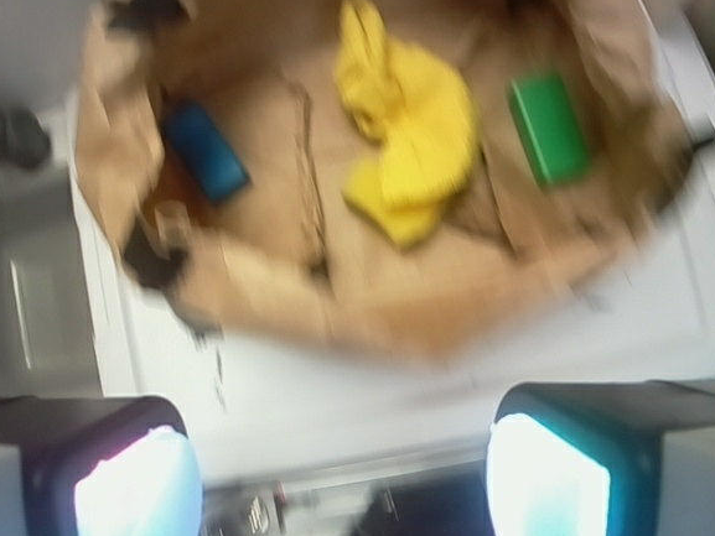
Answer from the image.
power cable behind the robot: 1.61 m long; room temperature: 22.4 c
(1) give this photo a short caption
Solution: gripper above an open brown container
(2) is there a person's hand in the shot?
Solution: no, there isn't one
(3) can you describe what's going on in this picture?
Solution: the camera is looking down into an open brown container on a white surface, with a crumpled yellow cloth between a blue block and a green block. two dark gripper fingers with brightly glowing tips show at the bottom corners. the picture is quite blurry, especially around the edges.
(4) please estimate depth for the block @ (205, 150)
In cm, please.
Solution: 25.4
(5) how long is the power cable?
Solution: 1.61 m
